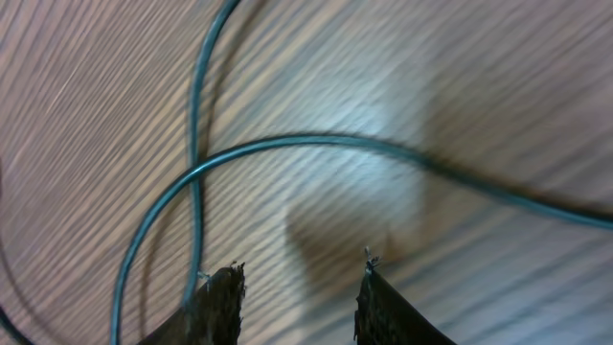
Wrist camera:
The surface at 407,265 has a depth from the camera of 11.7 cm.
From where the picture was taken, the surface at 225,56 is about 13.5 cm away.
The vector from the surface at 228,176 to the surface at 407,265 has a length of 8.3 cm.
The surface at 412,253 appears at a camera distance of 11.6 cm.
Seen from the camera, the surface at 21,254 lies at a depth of 19.5 cm.
